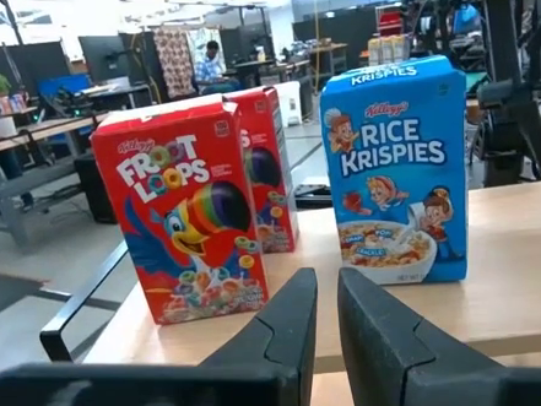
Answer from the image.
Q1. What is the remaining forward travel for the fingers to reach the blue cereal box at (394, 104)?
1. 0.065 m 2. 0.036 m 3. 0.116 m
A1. 3

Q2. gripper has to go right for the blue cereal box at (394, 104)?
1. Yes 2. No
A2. 1

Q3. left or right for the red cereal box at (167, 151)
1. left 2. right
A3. 1

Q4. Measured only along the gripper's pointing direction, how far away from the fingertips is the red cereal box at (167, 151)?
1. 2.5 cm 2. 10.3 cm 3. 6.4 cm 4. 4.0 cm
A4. 2

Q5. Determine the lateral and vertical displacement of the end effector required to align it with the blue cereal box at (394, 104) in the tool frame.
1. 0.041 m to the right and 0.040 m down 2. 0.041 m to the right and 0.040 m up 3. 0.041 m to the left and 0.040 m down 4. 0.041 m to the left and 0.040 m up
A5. 2

